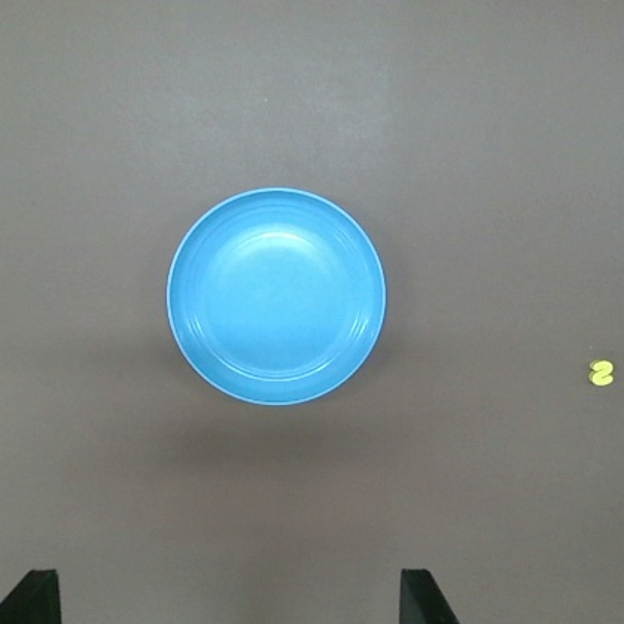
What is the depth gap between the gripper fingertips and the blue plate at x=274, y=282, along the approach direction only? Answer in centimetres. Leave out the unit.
38.0
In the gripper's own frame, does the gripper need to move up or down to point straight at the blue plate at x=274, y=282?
up
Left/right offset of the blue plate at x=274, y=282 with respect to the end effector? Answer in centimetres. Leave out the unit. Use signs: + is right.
1.6
